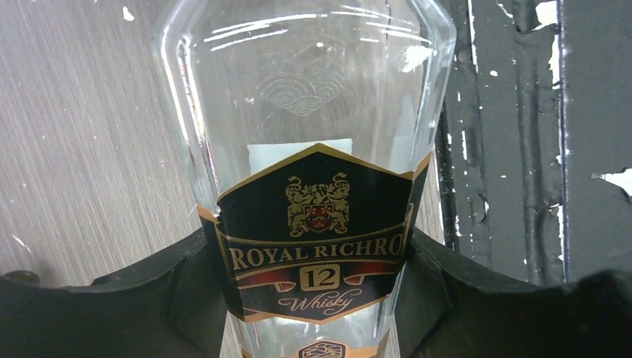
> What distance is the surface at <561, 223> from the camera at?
The depth of the surface at <561, 223> is 18.6 centimetres.
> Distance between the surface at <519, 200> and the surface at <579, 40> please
Measured point to point, the surface at <519, 200> and the surface at <579, 40> are 8.9 centimetres apart.
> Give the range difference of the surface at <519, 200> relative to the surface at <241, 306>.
The difference in camera distance, the surface at <519, 200> minus the surface at <241, 306>, is 8.7 centimetres.
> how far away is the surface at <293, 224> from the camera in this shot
Looking through the camera, the surface at <293, 224> is about 8.8 centimetres away.
